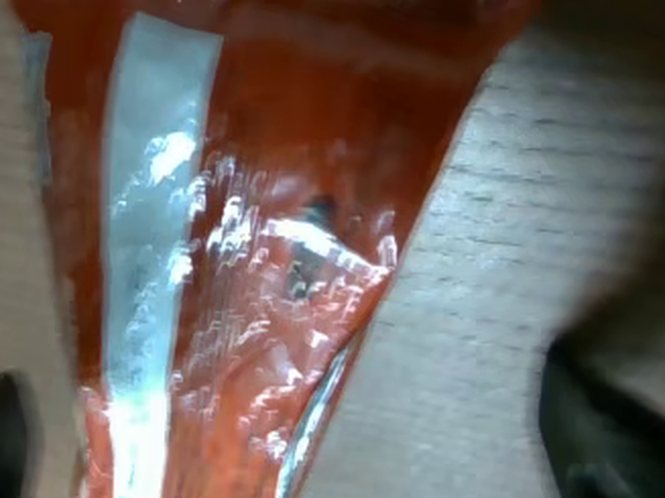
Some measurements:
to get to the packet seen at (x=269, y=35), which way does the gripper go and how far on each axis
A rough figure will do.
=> left 0 cm, then up 6 cm, then back 1 cm
